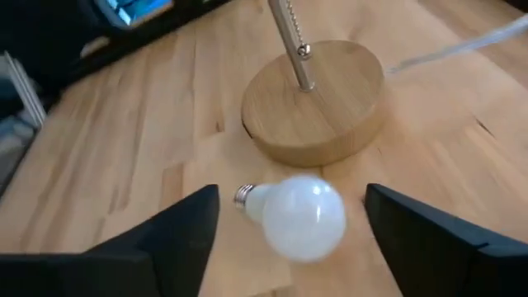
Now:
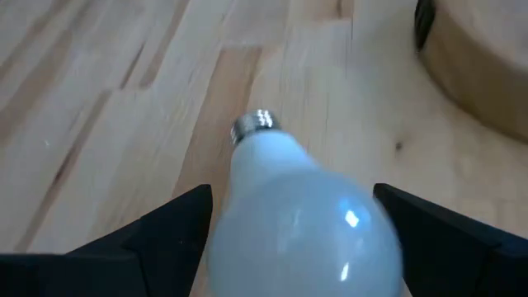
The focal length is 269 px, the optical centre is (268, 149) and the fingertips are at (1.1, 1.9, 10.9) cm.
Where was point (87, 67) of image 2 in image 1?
[85, 208]
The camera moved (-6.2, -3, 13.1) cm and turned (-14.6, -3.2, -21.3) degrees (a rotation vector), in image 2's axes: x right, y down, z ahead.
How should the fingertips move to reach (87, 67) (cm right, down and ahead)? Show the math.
Same point in image 1: (85, 208)
Lens distortion: small
With the camera's turn undone = (85, 208) rotated by (14.6, 3.2, 21.3) degrees = (108, 74)
Disparity in x = 108 - 87 = 21 px
Pixels from centre = 108 - 268 = -160 px
Depth = (focal length * move right - pixels from centre * move ahead) / disparity = (269 * (-6.2) - (-160) * 13.1) / 21 = (-1667.8 - (-2096)) / 21 = 428.2 / 21 = 20.4 cm
Right of the camera ~ -13.9 cm
Down from the camera ~ -6.4 cm
From the fingertips = (right, down, depth) - fingertips = (-13.9, -6.4, 20.4) - (1.1, 1.9, 10.9) = (-15.0, -8.3, 9.5) cm
Between the fingers? no
